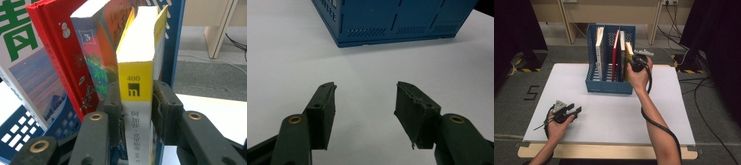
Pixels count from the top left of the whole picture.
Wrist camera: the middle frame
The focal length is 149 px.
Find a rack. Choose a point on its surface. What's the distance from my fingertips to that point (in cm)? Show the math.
Where the fingertips would meet: pixel (366, 92), depth ≈ 11.4 cm
Rack: pixel (387, 21), depth ≈ 21.6 cm
Ahead = object depth − fingertip depth = 21.6 − 11.4 = 10.2 cm
Right of the fingertips ≈ 3.9 cm
Down from the fingertips ≈ -9.7 cm
Straight-line distance = √(ahead² + right² + down²) = √(10.2² + 3.9² + (-9.7)²) = 14.6 cm
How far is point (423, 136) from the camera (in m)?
0.072
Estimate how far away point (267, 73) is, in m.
0.160
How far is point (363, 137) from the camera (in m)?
0.125
